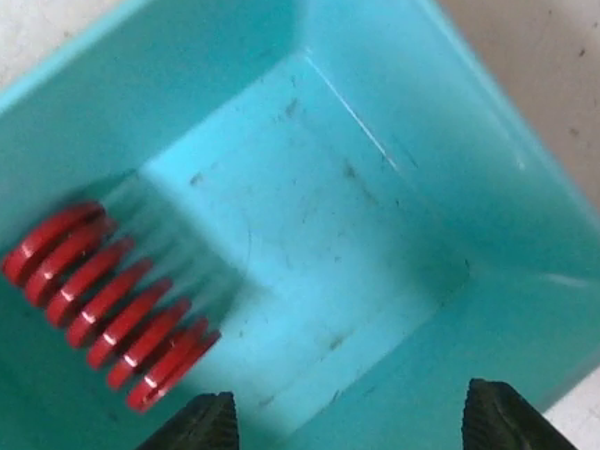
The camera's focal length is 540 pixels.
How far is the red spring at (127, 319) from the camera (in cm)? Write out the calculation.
Real size ≈ 5.1 cm
Edges: (39, 225), (182, 377)
Size in the image = √((182 − 39)² + (377 − 225)²) = 209 px
Distance from the camera = focal length × real size ÷ size in the image = 540 × 5.1 ÷ 209 = 13.2 cm
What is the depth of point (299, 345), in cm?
16.4
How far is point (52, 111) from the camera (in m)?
0.10
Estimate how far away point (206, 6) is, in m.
0.11
